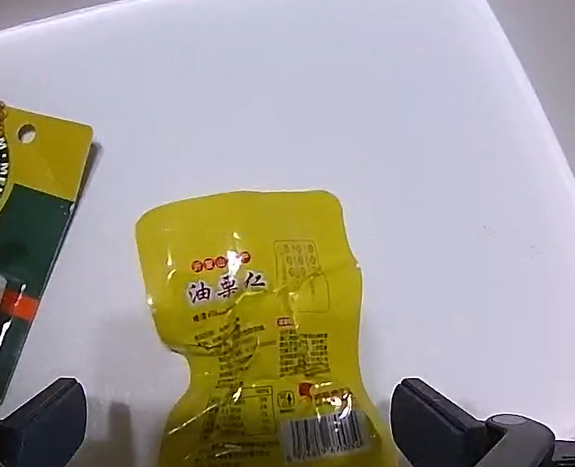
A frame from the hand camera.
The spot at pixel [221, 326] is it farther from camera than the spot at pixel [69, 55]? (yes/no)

No

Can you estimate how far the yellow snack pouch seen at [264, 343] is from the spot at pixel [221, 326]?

0.6 in or so.

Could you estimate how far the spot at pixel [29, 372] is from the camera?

Approximately 7.3 in.

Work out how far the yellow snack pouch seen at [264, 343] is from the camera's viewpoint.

Estimated at 7.4 in.

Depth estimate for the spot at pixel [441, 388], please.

8.2 in or so.

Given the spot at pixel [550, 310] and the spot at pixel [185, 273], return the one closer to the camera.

Should be the spot at pixel [185, 273].

